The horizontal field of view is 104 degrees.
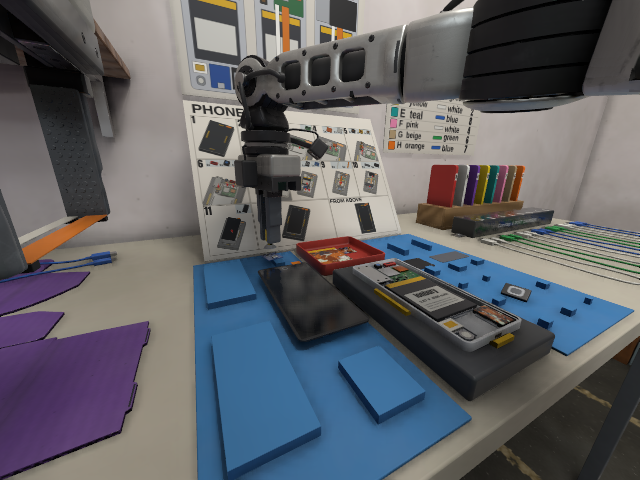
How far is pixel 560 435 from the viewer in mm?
931

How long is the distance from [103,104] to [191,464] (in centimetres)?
56.5

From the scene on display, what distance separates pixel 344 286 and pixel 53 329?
0.993ft

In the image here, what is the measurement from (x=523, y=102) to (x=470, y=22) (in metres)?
0.076

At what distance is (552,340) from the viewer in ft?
0.705

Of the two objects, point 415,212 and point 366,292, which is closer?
point 366,292

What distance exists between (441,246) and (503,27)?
0.387 metres

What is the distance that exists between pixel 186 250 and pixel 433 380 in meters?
0.443

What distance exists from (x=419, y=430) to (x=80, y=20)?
0.292 m

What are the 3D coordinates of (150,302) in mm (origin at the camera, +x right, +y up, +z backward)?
(-200, -74, -296)

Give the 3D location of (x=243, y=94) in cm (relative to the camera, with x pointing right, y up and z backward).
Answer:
(-9.4, 18.0, -30.9)

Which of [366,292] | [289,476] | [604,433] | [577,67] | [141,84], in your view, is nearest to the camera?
[289,476]

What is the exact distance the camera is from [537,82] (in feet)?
0.542

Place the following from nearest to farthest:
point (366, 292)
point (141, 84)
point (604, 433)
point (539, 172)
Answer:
point (366, 292)
point (141, 84)
point (604, 433)
point (539, 172)

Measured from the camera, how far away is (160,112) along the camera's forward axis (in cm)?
48.9

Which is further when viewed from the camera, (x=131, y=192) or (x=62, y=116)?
(x=131, y=192)

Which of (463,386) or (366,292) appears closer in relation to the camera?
(463,386)

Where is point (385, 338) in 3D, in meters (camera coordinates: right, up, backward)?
(0.062, -0.093, -0.236)

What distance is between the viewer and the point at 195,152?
1.447 ft

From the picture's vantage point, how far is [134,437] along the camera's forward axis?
152 mm

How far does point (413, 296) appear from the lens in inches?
10.31

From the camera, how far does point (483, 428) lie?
159mm

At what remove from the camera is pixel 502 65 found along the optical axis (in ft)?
0.564
